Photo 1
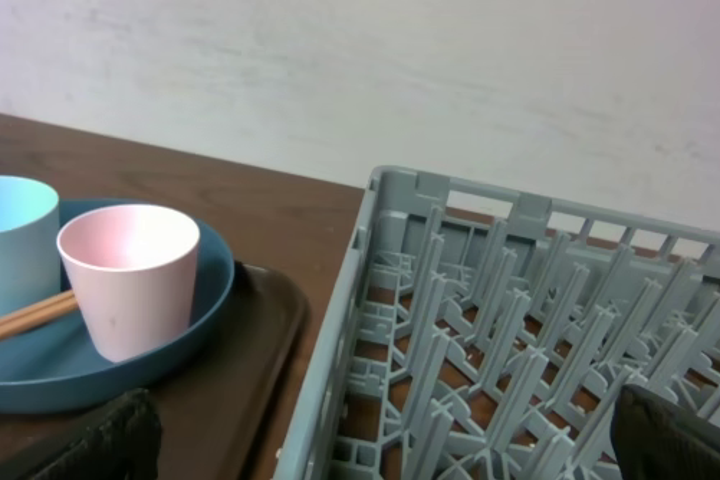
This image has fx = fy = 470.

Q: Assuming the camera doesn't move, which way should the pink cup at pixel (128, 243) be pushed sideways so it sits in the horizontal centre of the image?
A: Right
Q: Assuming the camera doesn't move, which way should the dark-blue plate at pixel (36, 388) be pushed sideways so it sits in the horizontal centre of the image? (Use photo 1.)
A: Right
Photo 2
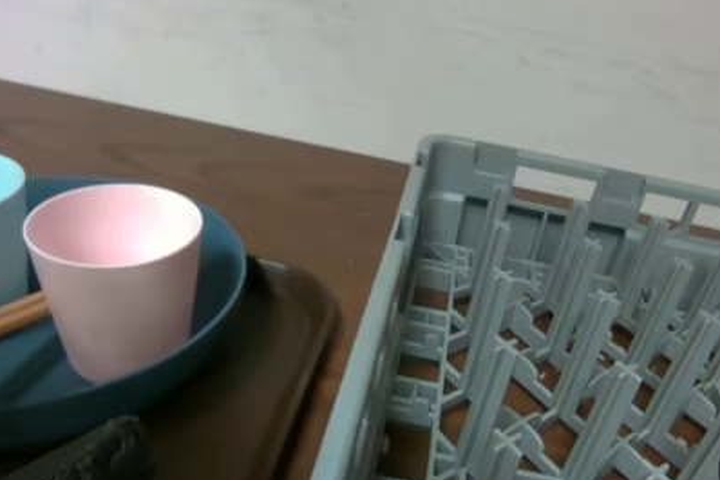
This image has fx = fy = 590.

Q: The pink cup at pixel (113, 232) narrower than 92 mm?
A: Yes
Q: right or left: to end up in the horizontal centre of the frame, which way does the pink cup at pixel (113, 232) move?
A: Right
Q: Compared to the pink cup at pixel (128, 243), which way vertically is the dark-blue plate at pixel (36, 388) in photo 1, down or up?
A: Down
